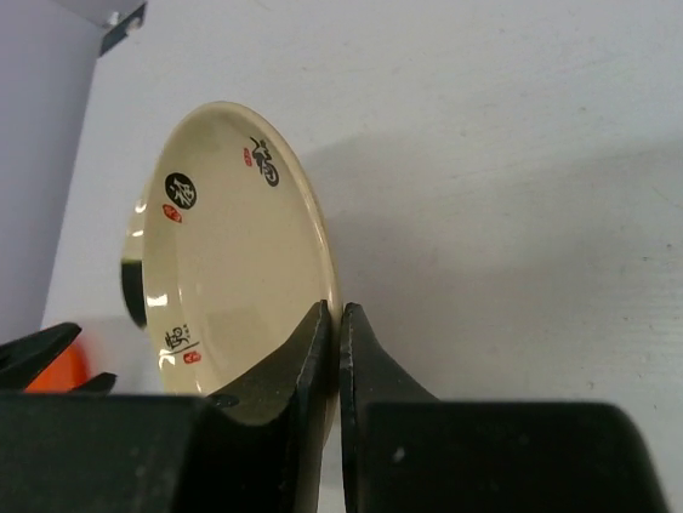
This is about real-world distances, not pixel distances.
Between the spot at <165, 372> and the spot at <168, 198>, the distance is 3.3 in.
Between the spot at <502, 108> and the spot at <638, 86>, the object deeper in the scene is the spot at <502, 108>.
The vector from the spot at <273, 177> to the spot at <49, 216> has a length of 20.9 in.
The distance between the lens and the spot at <165, 372> is 9.0 in.
The picture puts the spot at <168, 198> at a depth of 8.7 in.
Measured from the camera, the spot at <49, 216> is 23.1 in away.
